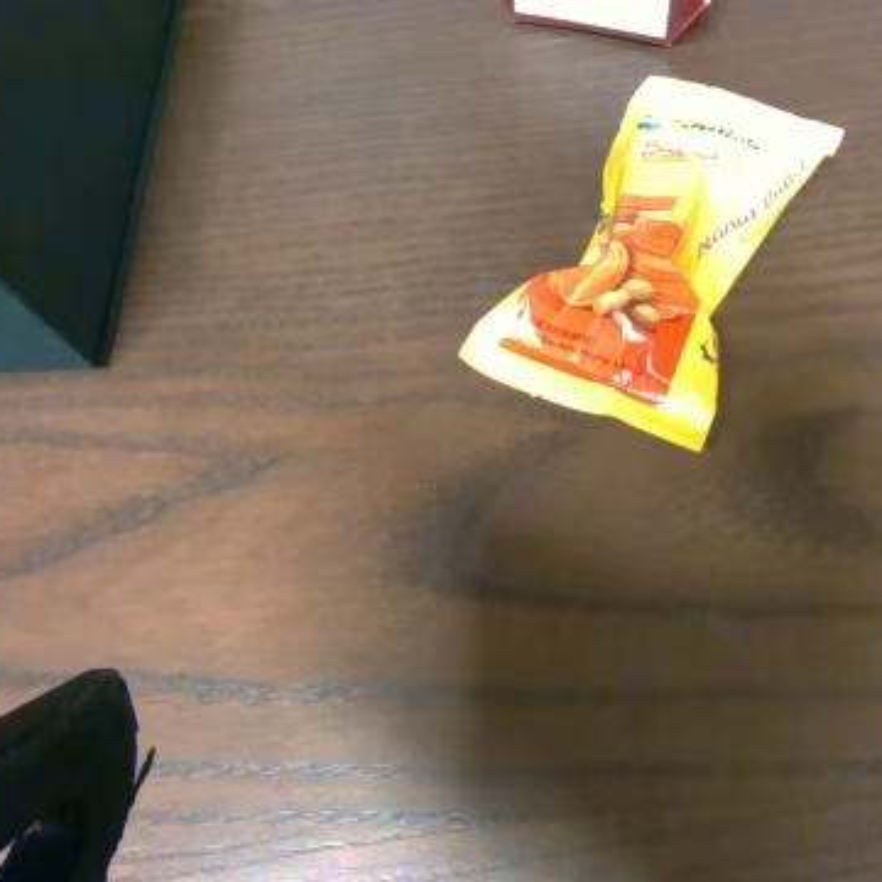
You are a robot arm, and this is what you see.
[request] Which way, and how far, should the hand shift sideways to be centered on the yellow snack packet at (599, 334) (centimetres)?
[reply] Should be 2.2 cm right.
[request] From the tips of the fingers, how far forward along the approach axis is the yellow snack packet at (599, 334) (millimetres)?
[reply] 118 mm more.
